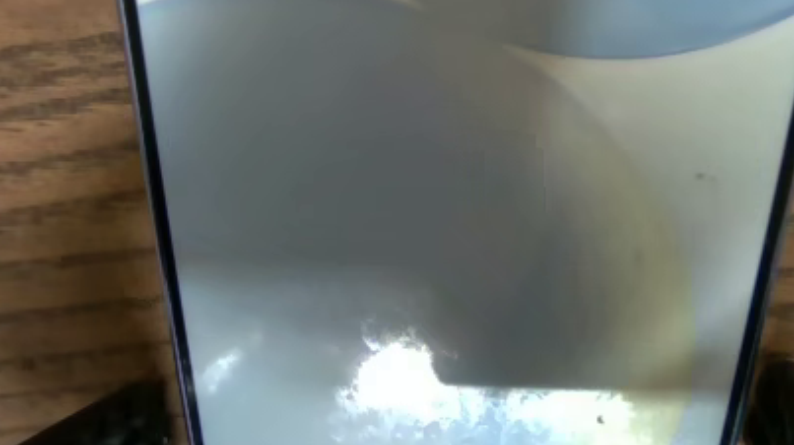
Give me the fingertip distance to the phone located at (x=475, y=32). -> 5.8 cm
